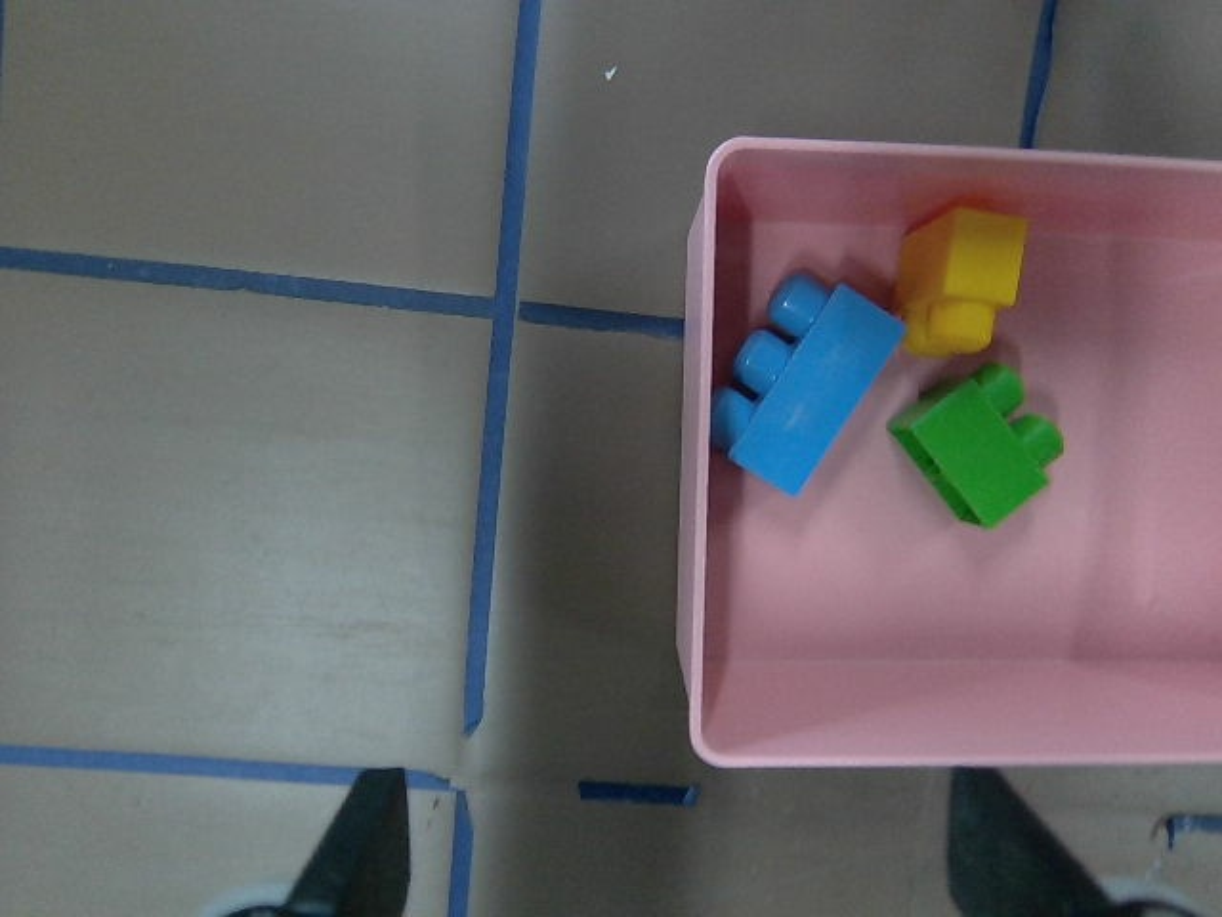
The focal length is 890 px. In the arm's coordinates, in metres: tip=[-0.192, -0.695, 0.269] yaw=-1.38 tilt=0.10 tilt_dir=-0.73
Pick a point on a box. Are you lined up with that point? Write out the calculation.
Box: at (699, 476)
Spot straight below the gripper: (601, 550)
Offset right in the image ≈ 0.033 m
Offset up in the image ≈ 0.043 m
Image right, in the arm's axes = (cos(yaw), sin(yaw)) = (cos(-1.38), sin(-1.38)) = (0.190, -0.982)
Image up, in the arm's axes = (-sin(yaw), cos(yaw)) = (0.982, 0.190)
Move = offset right * image right + offset up * image up = 0.033 * (0.190, -0.982) + 0.043 * (0.982, 0.190) = (0.048, -0.024) m
New position = tip + move = (-0.192, -0.695) + (0.048, -0.024) = (-0.144, -0.719) m
Distance to move = sqrt(0.048^2 + (-0.024)^2) = 0.054 m
Lined up (within 0.02 m)? 0.054 >= 0.02, so no
